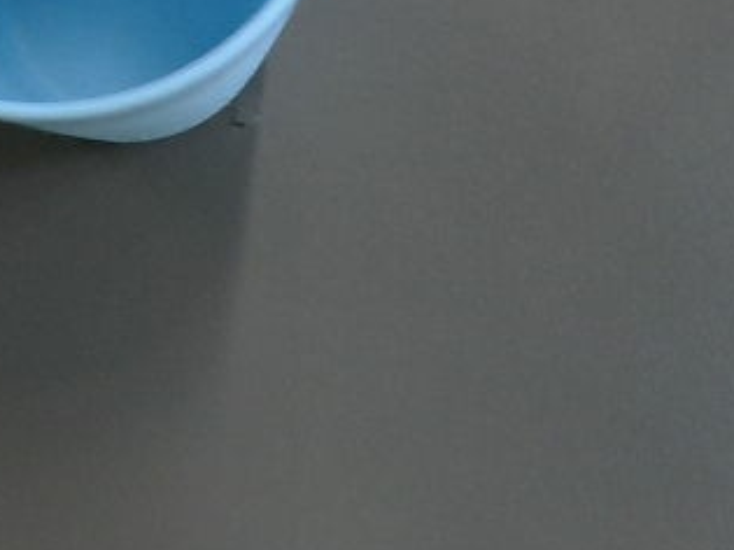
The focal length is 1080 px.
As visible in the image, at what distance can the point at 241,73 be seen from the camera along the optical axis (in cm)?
17.1

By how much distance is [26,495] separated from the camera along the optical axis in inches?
8.07

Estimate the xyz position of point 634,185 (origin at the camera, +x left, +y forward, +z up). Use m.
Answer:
(-0.051, 0.218, 0.017)

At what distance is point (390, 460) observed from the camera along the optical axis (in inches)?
8.33

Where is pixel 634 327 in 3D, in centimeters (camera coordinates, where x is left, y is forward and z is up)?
(-5.1, 21.7, -1.0)

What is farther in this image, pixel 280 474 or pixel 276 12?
pixel 280 474

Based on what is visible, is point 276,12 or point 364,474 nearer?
point 276,12

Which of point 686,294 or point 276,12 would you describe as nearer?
point 276,12

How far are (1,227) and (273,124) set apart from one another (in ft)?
0.189

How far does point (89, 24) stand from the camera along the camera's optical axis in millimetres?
209

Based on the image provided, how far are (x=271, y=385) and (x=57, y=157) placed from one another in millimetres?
62

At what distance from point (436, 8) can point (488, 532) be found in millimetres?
103

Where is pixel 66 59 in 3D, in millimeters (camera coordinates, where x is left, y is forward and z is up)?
(59, 208, 42)

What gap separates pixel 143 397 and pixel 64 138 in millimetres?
54

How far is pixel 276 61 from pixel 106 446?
8.3 cm

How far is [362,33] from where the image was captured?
215 mm

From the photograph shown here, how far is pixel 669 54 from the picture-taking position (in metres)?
0.220

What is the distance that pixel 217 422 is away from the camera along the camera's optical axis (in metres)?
0.209

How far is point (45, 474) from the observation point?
0.206 meters

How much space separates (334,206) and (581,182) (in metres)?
0.048

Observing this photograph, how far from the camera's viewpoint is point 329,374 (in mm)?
211
